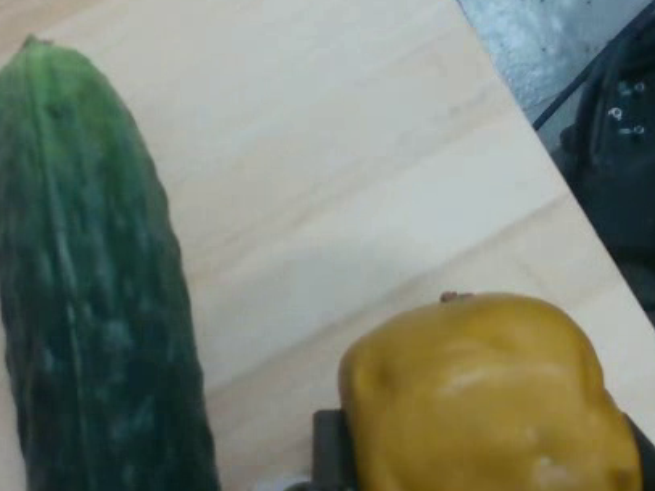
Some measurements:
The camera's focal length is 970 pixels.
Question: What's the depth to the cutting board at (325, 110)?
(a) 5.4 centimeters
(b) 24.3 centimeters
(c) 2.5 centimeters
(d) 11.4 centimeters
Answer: (b) 24.3 centimeters

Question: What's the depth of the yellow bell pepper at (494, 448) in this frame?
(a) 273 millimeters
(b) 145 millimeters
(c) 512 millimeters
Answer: (b) 145 millimeters

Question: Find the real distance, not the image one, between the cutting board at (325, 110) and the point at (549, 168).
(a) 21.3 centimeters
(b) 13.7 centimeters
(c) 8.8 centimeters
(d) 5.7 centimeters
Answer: (d) 5.7 centimeters

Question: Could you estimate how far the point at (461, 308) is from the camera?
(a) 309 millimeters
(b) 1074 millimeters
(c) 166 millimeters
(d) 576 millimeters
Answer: (c) 166 millimeters

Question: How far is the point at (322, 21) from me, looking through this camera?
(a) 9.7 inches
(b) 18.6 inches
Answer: (a) 9.7 inches

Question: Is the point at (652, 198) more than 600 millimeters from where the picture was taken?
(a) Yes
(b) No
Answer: (a) Yes

